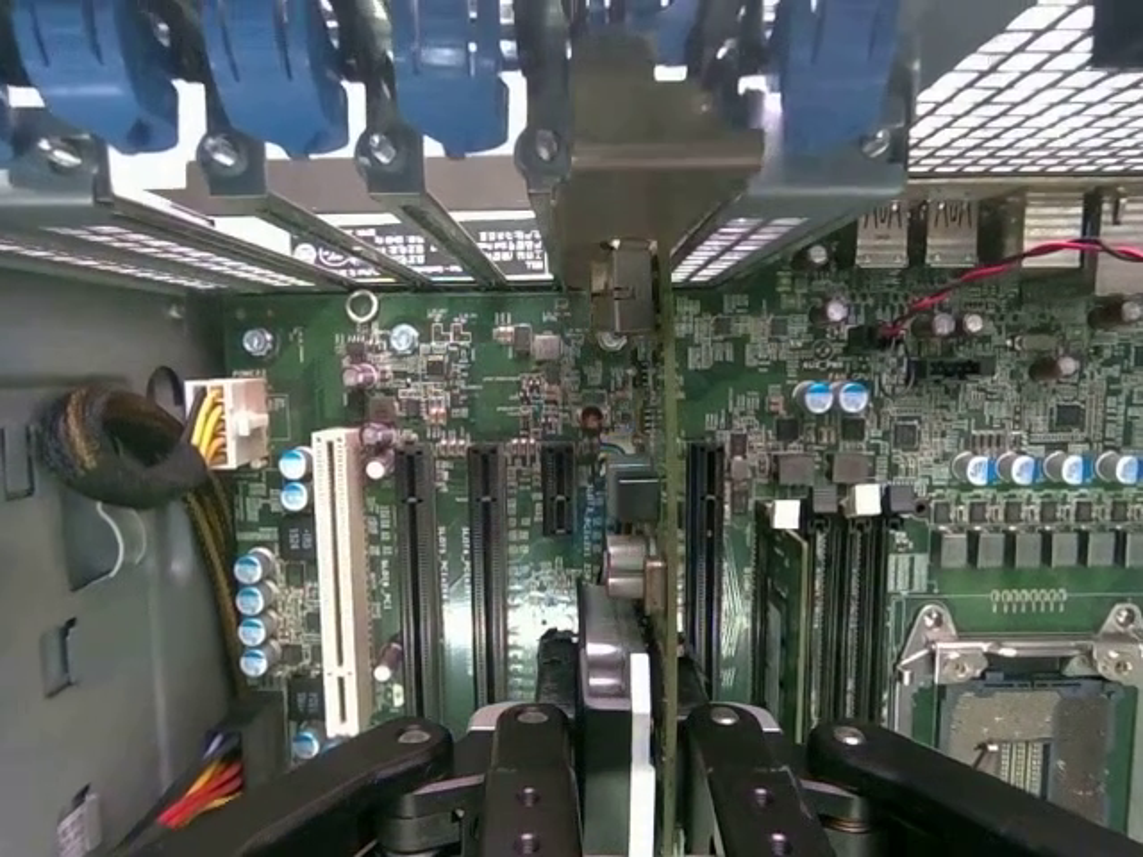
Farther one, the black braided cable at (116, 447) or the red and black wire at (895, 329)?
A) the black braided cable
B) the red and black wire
B

